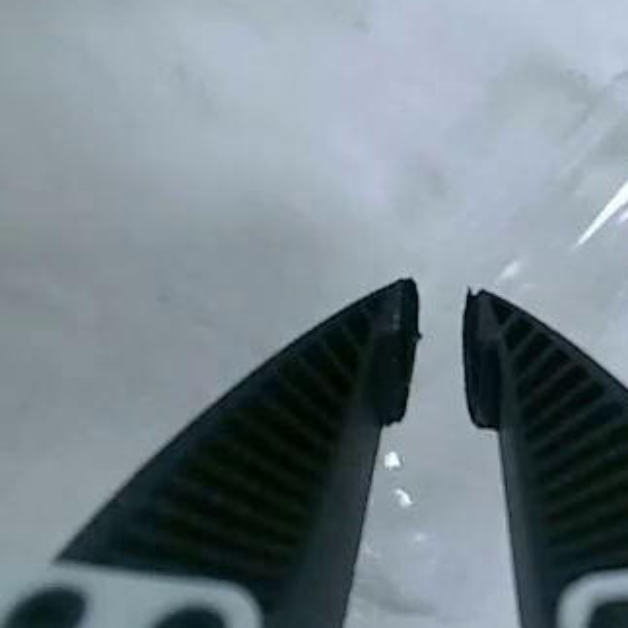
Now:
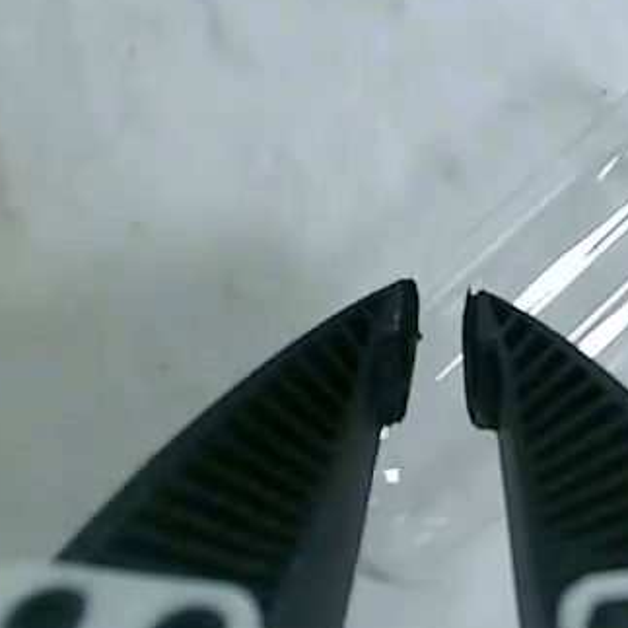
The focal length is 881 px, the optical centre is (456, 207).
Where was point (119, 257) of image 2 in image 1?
[142, 325]
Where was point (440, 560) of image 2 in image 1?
[484, 559]
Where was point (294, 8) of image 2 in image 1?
[258, 48]
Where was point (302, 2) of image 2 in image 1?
[265, 40]
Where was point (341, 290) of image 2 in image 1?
hidden
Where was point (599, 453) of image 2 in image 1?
on the gripper
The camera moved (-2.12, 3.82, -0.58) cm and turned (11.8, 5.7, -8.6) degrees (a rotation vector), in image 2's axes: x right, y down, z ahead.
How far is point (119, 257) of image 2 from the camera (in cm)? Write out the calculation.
Same point in image 1: (142, 325)
Lens distortion: small
Without the rotation = (142, 325) rotated by (-11.8, -5.7, 8.6) degrees = (-8, 466)
Shift in y = 466 − 257 = 209 px
Pixels from centre = 466 − 207 = 259 px
Depth = (focal length × move down − pixels from centre × move ahead) ÷ shift = (881 × 3.82 − 259 × (-0.58)) ÷ 209 = (3365.42 − (-150.22)) ÷ 209 = 3515.64 ÷ 209 = 16.8 cm
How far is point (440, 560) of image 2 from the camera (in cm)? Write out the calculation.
Same point in image 1: (484, 559)
Lens distortion: small
Without the rotation = (484, 559) rotated by (-11.8, -5.7, 8.6) degrees = (320, 787)
Shift in y = 787 − 560 = 227 px
Pixels from centre = 787 − 207 = 580 px
Depth = (focal length × move down − pixels from centre × move ahead) ÷ shift = (881 × 3.82 − 580 × (-0.58)) ÷ 227 = (3365.42 − (-336.4)) ÷ 227 = 3701.82 ÷ 227 = 16.3 cm
